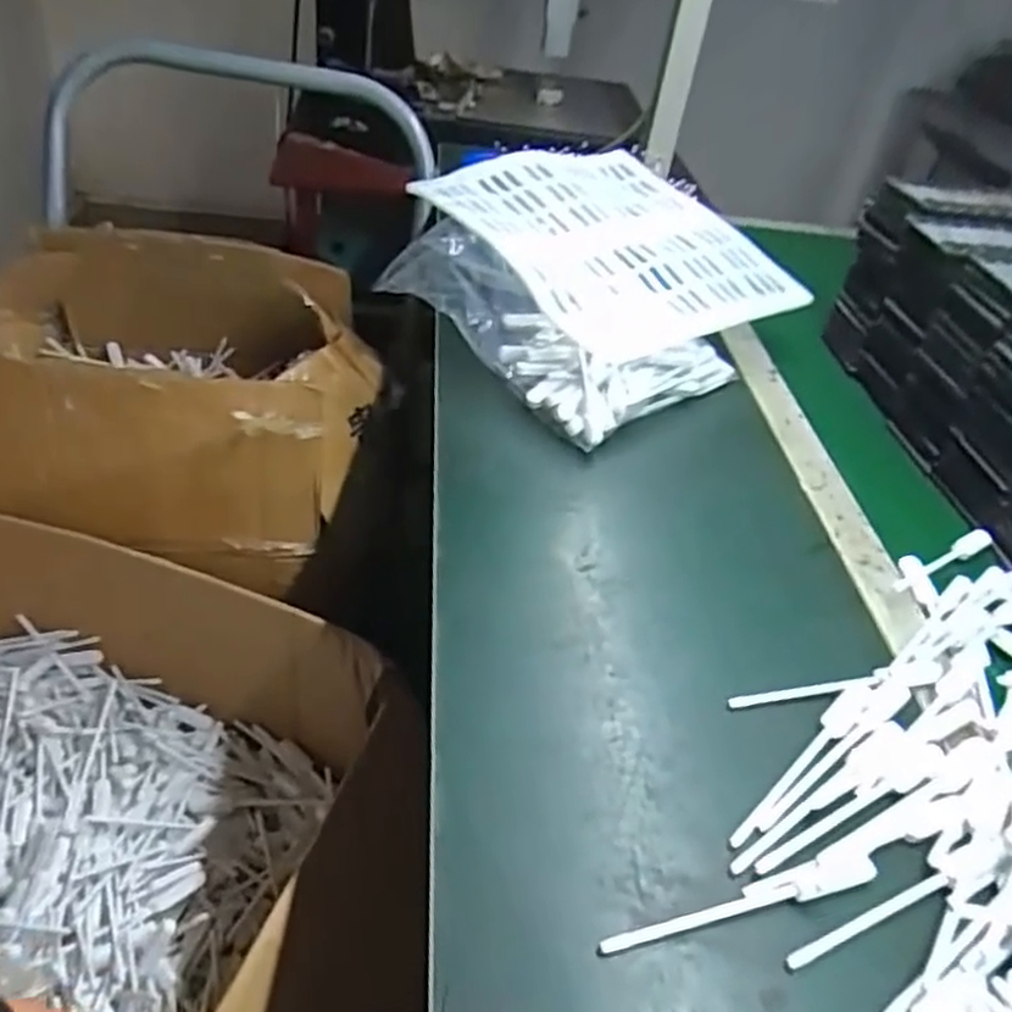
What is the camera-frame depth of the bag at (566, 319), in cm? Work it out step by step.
Opposite edges: (444, 175), (716, 389)
Actual size parallel to the image plane: about 34.0 cm
Apparent size = sqrt((716 - 444)^2 + (389 - 175)^2) = 346 px
Focal length: about 820 px
Distance = focal length * actual size / apparent size = 820 * 34.0 / 346 = 80.6 cm
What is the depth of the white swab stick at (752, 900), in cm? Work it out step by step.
Opposite edges: (599, 943), (876, 867)
Actual size parallel to the image plane: about 13.7 cm
Apparent size = sqrt((876 - 599)^2 + (943 - 867)^2) = 287 px
Distance = focal length * actual size / apparent size = 820 * 13.7 / 287 = 39.1 cm
